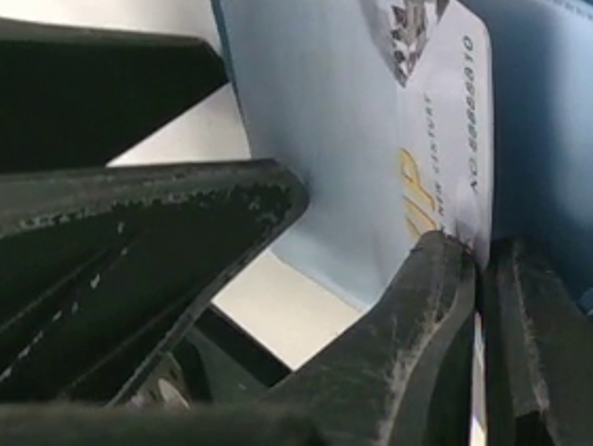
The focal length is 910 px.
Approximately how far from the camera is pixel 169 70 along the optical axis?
0.232 m

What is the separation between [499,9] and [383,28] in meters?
0.026

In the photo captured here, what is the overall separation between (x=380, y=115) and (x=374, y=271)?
0.039 metres

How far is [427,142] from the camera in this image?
150mm

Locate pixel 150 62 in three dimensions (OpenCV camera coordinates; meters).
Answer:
(-0.034, -0.039, 0.230)

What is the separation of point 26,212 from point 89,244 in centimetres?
1.4

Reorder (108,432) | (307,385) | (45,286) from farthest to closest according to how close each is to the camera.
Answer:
(45,286), (307,385), (108,432)

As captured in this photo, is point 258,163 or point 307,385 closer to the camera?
point 307,385

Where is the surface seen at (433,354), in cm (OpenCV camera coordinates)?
(1.5, 1.4, 9.6)

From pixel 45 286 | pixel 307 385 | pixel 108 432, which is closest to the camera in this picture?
pixel 108 432

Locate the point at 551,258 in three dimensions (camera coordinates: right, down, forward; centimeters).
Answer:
(4.1, 0.6, 14.3)

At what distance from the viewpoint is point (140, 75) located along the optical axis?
0.231 metres

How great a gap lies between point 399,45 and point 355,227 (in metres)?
0.051

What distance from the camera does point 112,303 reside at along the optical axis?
0.615 ft

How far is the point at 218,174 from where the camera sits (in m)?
0.187

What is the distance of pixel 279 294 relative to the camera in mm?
280

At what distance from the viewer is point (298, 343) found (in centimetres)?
28.8

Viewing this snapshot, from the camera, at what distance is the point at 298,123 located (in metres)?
0.194

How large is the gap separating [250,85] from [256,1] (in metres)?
0.024

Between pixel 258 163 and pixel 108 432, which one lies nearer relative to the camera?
pixel 108 432

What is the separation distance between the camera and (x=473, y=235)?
146 millimetres
